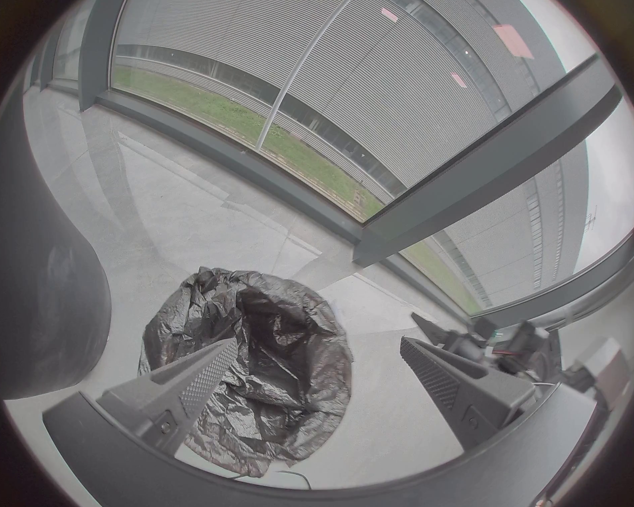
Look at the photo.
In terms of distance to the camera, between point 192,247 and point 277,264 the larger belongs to point 277,264.
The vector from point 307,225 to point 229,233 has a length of 0.31 meters.
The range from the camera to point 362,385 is 0.52 meters.
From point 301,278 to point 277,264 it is 0.09 meters.
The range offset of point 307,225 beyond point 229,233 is 0.20 meters.
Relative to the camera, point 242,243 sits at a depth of 0.52 meters.
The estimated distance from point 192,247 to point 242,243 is 0.15 meters.
